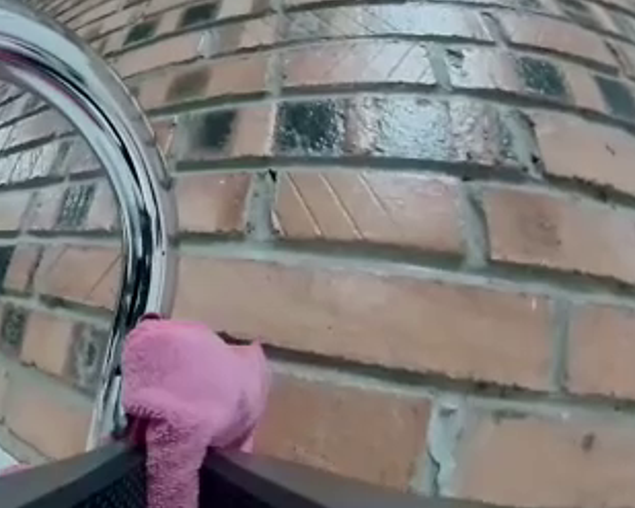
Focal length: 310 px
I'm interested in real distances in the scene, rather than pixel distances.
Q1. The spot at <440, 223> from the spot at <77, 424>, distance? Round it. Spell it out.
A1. twenty-seven centimetres

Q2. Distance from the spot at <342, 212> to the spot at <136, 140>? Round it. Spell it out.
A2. thirteen centimetres

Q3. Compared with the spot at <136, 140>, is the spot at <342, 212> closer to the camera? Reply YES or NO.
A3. NO

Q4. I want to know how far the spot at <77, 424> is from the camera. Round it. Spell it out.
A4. fifteen centimetres

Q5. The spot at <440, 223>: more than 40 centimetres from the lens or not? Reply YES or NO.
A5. NO

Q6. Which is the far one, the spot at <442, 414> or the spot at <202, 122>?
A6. the spot at <202, 122>

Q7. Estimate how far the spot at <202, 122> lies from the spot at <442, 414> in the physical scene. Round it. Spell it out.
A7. twenty-five centimetres

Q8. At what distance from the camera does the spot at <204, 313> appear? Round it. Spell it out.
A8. eighteen centimetres

